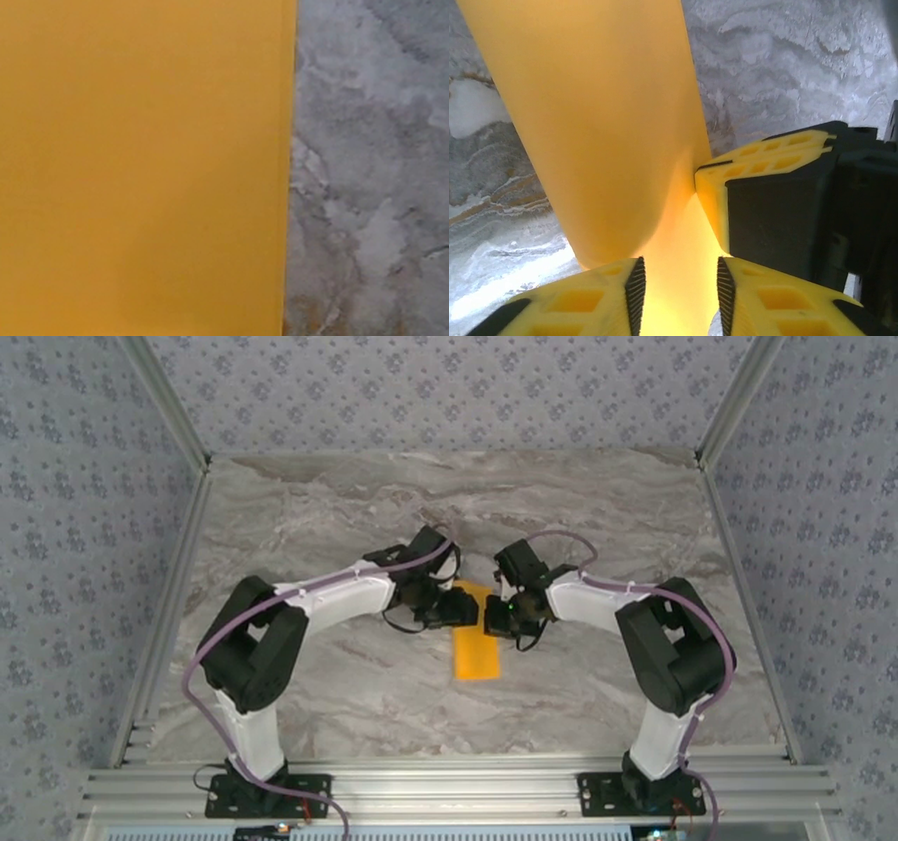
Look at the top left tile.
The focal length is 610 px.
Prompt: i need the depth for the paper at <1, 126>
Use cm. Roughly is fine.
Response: ~9 cm

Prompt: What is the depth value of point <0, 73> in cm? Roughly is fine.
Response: ~9 cm

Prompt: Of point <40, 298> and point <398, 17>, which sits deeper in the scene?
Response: point <40, 298>

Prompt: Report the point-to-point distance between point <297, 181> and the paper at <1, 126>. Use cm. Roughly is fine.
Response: ~4 cm

